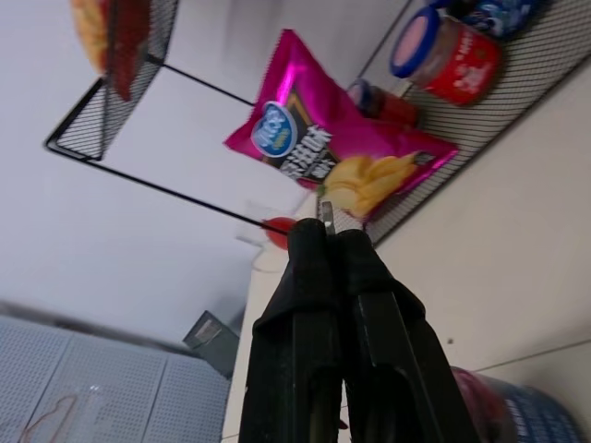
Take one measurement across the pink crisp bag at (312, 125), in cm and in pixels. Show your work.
Actual span ≈ 17.7 cm
Endpoints: (261, 89), (403, 190)
Span in the image = √((403 − 261)² + (190 − 89)²) = 174 px
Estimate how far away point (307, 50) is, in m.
0.328
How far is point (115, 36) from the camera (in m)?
0.273
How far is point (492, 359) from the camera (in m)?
0.238
